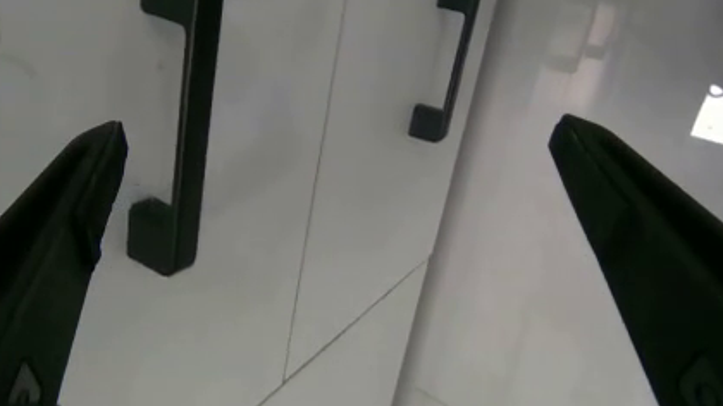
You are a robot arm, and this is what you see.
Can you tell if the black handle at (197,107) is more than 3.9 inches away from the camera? yes
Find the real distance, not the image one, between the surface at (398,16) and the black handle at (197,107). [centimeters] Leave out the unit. 14.3
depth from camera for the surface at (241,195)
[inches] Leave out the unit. 8.8
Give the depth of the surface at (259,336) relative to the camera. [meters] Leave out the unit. 0.271
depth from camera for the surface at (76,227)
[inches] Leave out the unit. 3.7
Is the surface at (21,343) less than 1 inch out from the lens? no
